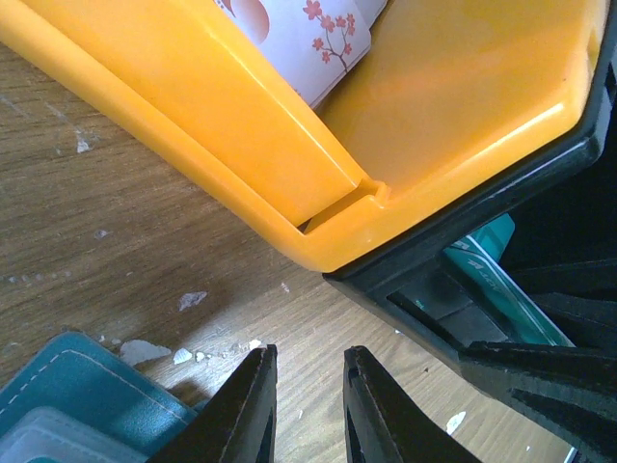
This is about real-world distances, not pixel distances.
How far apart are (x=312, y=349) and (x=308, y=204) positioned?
0.225 feet

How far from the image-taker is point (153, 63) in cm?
6.5

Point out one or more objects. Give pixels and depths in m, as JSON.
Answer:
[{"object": "black-and-orange tray", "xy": [241, 125], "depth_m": 0.074}]

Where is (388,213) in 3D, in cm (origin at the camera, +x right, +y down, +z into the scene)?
(1.8, -0.5, 8.3)

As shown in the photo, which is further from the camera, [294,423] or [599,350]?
[294,423]

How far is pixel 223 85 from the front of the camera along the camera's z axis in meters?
0.07

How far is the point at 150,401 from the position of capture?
0.10 meters

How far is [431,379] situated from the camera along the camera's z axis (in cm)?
18.2

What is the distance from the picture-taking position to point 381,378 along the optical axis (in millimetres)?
74

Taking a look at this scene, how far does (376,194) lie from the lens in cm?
8.3

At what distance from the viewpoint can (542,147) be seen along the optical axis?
0.250 feet

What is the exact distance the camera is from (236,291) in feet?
0.38

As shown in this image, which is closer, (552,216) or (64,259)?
(64,259)

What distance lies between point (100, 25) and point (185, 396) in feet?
0.30

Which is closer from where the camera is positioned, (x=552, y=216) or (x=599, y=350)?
(x=599, y=350)

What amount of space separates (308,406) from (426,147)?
3.91 inches

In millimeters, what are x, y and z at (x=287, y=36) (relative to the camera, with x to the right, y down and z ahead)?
(-6, -57, 107)
